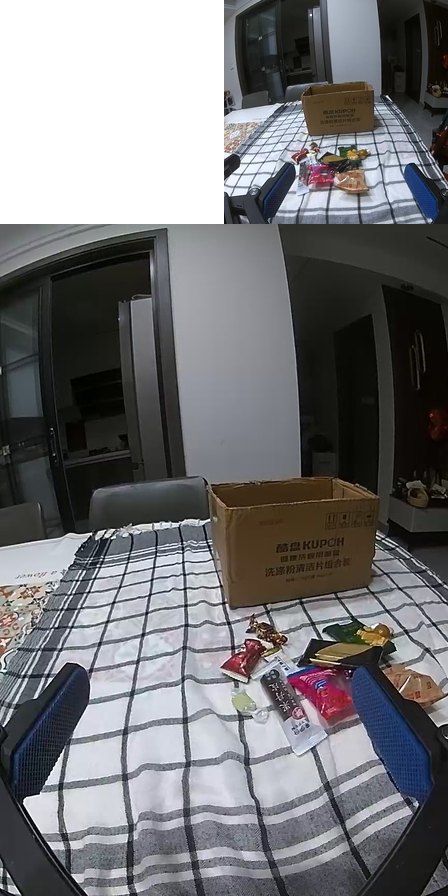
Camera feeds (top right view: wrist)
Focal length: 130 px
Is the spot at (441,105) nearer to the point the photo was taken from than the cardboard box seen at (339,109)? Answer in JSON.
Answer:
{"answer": false}
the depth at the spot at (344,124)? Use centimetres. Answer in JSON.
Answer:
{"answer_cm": 44.7}
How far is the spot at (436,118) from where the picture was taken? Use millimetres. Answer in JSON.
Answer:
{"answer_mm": 1881}
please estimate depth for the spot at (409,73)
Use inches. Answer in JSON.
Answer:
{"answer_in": 117.5}
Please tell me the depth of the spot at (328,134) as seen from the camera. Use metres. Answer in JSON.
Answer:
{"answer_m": 0.468}
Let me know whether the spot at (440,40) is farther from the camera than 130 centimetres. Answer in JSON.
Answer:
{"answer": true}
